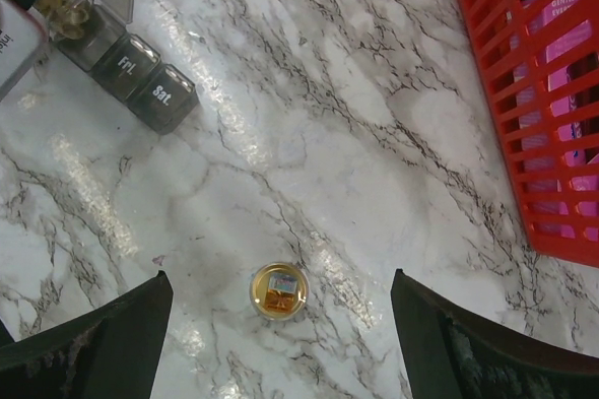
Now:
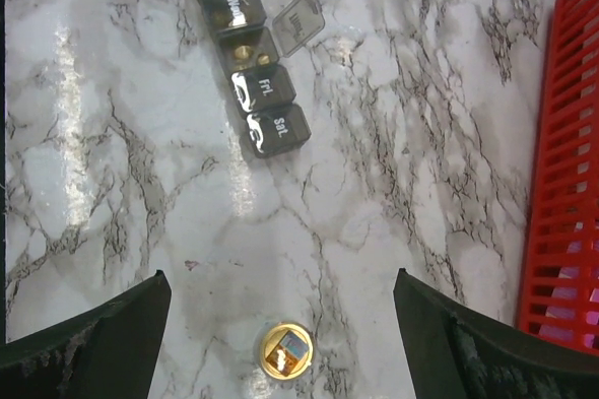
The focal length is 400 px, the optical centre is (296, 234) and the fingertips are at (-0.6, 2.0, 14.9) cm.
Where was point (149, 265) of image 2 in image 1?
[125, 279]
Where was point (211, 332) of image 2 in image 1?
[208, 307]
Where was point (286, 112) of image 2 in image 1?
[159, 78]
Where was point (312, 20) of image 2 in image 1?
out of view
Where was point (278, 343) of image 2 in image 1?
[267, 288]
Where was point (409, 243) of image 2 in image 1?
[351, 130]
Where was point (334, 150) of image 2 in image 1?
[231, 83]
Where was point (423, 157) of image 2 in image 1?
[324, 37]
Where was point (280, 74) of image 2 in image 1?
[132, 46]
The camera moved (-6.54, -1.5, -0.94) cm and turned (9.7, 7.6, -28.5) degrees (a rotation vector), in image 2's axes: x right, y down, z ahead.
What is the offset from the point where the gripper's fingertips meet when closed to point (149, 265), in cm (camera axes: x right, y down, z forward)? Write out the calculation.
Same point in image 1: (125, 279)
Lens distortion: small
Without the rotation = (125, 279) rotated by (-9.7, -7.6, 28.5) degrees = (39, 242)
Shift in x = 39 - 149 = -110 px
Pixels from centre = 39 - 296 = -257 px
Depth = (focal length * move right - pixels from centre * move ahead) / shift = (400 * (-6.54) - (-257) * (-0.94)) / (-110) = (-2616 - 241.58) / (-110) = -2857.58 / (-110) = 26.0 cm
Right of the camera = (x - centre x) * depth / focal length = (149 - 296) * 26.0 / 400 = -9.6 cm
Down from the camera = (y - centre y) * depth / focal length = (265 - 234) * 26.0 / 400 = 2.0 cm
Offset = (right, down, depth) - fingertips = (-9.6, 2.0, 26.0) - (-0.6, 2.0, 14.9) = (-9.0, 0.0, 11.1) cm
Between the fingers? no
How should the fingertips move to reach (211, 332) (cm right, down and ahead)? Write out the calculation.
Same point in image 1: (208, 307)
Lens distortion: small
Without the rotation = (208, 307) rotated by (-9.7, -7.6, 28.5) degrees = (104, 312)
Shift in x = 104 - 211 = -107 px
Pixels from centre = 104 - 296 = -192 px
Depth = (focal length * move right - pixels from centre * move ahead) / shift = (400 * (-6.54) - (-192) * (-0.94)) / (-107) = (-2616 - 180.48) / (-107) = -2796.48 / (-107) = 26.1 cm
Right of the camera = (x - centre x) * depth / focal length = (211 - 296) * 26.1 / 400 = -5.5 cm
Down from the camera = (y - centre y) * depth / focal length = (332 - 234) * 26.1 / 400 = 6.4 cm
Offset = (right, down, depth) - fingertips = (-5.5, 6.4, 26.1) - (-0.6, 2.0, 14.9) = (-4.9, 4.4, 11.2) cm
Between the fingers? no
